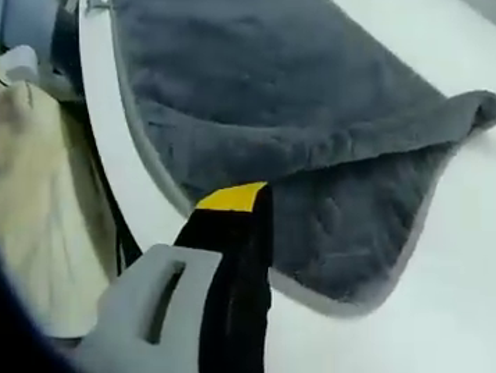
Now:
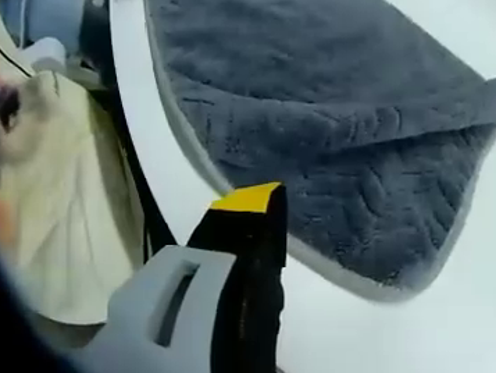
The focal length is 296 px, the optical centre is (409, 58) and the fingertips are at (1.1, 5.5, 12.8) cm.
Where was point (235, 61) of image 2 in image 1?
[198, 83]
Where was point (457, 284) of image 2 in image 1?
[412, 301]
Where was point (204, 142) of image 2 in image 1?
[168, 167]
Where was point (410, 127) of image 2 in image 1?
[363, 150]
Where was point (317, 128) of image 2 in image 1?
[273, 153]
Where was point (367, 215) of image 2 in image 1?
[323, 236]
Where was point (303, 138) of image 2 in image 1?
[260, 163]
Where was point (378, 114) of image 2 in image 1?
[332, 139]
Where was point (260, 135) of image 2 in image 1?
[220, 160]
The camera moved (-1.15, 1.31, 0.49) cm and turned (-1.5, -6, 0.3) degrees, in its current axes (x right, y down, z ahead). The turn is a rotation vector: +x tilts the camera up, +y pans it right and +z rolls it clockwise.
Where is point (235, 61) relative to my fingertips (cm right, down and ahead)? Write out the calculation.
Match in image 1: (198, 83)
Lens distortion: too large to triangulate
Depth ≈ 20.1 cm
Right of the camera ≈ -13.5 cm
Down from the camera ≈ 0.2 cm
Offset = (right, down, depth) - fingertips = (-13.5, 0.2, 20.1) - (1.1, 5.5, 12.8) = (-14.6, -5.3, 7.3) cm
Would closing now pinch that exact spot? no
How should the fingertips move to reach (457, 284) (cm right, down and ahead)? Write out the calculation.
Match in image 1: (412, 301)
Lens distortion: too large to triangulate
Depth ≈ 13.6 cm
Right of the camera ≈ 2.9 cm
Down from the camera ≈ 13.4 cm
Offset = (right, down, depth) - fingertips = (2.9, 13.4, 13.6) - (1.1, 5.5, 12.8) = (1.8, 7.9, 0.8) cm
Would closing now pinch that exact spot? no
